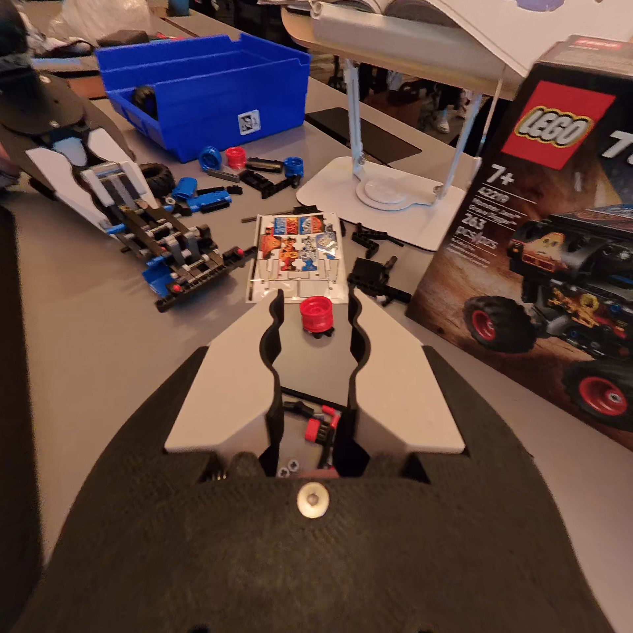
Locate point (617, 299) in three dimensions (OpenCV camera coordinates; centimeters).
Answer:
(16.9, -1.0, 14.9)

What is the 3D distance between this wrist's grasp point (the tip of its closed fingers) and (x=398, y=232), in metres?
0.238

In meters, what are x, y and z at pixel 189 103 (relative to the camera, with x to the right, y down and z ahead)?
(-0.180, -0.301, 0.376)

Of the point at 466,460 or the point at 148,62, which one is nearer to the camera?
the point at 466,460

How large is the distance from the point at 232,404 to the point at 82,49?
101.9 centimetres

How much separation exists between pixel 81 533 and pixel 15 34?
34.7 centimetres

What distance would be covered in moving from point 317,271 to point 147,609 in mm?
281

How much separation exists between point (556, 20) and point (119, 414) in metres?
0.424

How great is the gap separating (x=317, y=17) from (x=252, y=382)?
360mm

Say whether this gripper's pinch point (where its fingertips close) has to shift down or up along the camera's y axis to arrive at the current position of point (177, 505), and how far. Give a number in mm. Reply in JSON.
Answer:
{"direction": "down", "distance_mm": 49}

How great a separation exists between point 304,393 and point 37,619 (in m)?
0.185

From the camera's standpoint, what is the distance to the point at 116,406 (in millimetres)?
208

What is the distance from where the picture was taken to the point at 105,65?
17.12 inches

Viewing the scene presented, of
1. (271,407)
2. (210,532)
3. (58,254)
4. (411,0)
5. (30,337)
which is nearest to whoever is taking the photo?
(210,532)

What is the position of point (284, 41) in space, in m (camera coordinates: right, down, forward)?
(-0.251, -2.144, 2.070)

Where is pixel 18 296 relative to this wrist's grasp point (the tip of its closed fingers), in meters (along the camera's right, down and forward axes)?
(-0.294, -0.004, 0.109)

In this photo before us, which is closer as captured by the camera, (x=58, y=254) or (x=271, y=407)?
(x=271, y=407)

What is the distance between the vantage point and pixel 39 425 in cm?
19.8

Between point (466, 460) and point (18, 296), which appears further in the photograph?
point (18, 296)

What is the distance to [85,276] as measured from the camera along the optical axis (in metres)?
0.285

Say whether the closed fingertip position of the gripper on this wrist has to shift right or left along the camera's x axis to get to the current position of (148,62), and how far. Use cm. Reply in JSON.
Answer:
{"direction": "left", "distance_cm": 29.7}

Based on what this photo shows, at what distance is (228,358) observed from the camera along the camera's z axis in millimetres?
86

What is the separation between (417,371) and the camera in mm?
83

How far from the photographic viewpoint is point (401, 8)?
0.722 ft

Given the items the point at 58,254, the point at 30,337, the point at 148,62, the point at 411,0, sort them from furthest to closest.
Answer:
the point at 148,62
the point at 58,254
the point at 30,337
the point at 411,0

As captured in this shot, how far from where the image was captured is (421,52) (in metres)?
0.230

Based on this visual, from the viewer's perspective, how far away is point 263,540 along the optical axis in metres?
0.044
